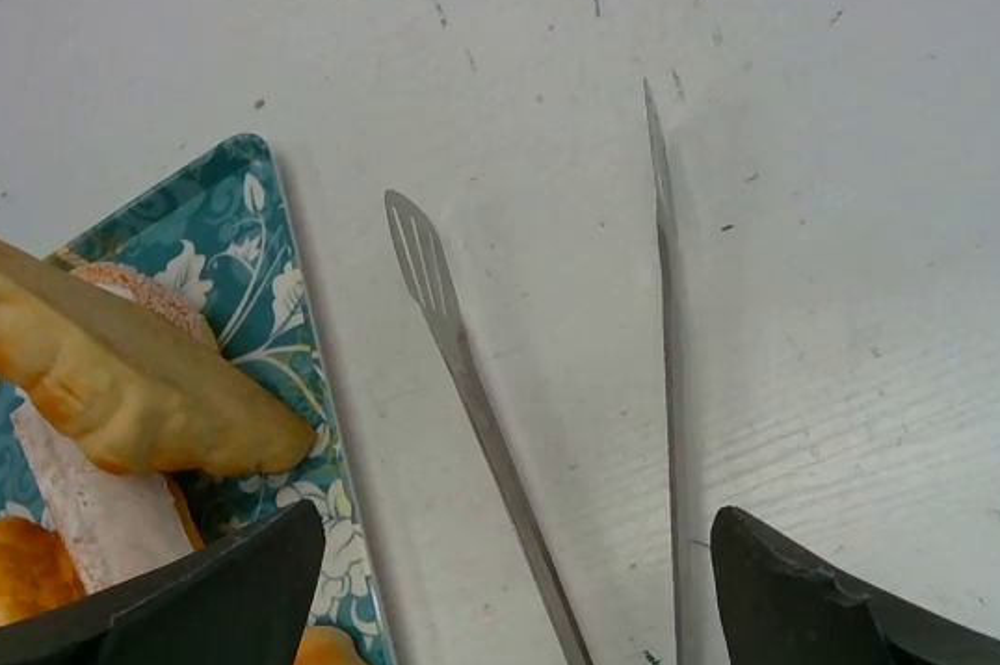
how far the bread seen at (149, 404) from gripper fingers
Approximately 0.177 m.

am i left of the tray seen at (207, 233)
No.

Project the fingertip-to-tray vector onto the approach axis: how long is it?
Approximately 0.244 m.

